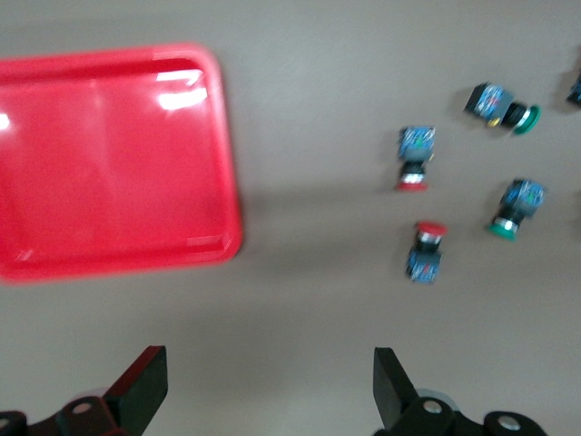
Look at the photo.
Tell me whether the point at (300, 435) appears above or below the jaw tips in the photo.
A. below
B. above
A. below
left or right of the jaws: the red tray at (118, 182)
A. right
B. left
B. left
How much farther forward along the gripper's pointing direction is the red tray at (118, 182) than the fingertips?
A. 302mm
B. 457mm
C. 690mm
A. 302mm
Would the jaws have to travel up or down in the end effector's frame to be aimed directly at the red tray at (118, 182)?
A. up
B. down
A. up
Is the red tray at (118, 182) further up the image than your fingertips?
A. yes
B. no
A. yes
